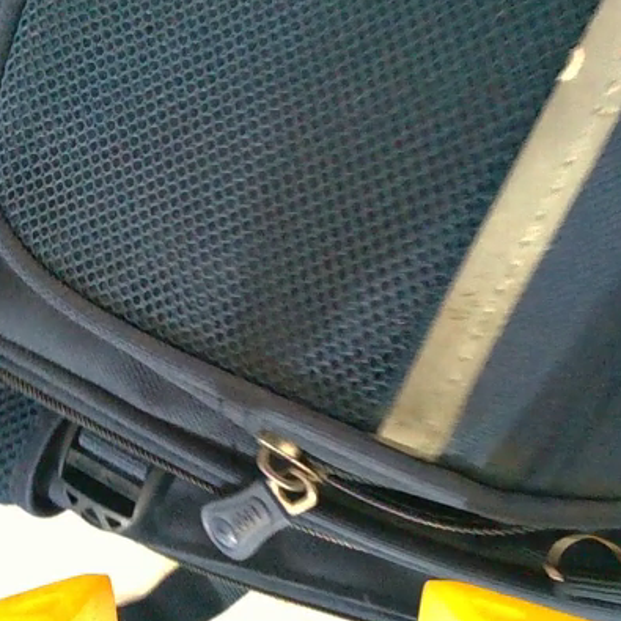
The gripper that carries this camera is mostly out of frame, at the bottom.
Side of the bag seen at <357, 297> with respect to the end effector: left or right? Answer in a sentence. Horizontally, the bag seen at <357, 297> is offset from the gripper to the right.
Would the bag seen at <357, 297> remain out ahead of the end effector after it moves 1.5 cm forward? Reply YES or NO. YES
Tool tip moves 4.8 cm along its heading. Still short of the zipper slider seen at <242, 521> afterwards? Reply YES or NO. NO
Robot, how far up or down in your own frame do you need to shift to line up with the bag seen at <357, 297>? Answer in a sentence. In the end effector frame, the vertical misalignment between the approach axis and the bag seen at <357, 297> is 4.1 cm up.
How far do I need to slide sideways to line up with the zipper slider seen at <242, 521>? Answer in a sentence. The TCP must translate sideways to align with the zipper slider seen at <242, 521>, by 0.5 cm to the left.
